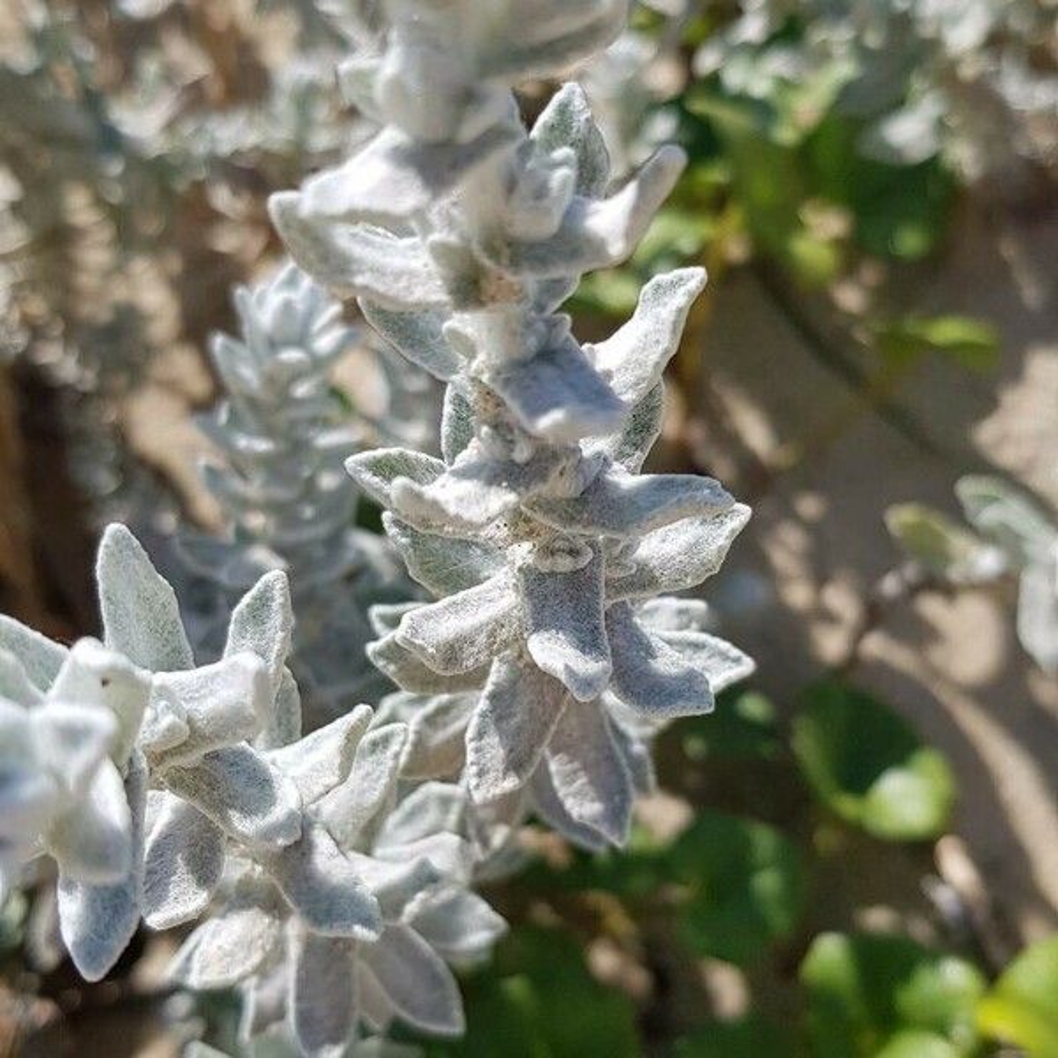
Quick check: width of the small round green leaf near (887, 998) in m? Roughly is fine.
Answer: 0.03
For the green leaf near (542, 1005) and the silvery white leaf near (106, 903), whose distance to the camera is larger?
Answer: green leaf
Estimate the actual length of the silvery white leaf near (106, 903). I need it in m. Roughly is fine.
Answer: 0.02
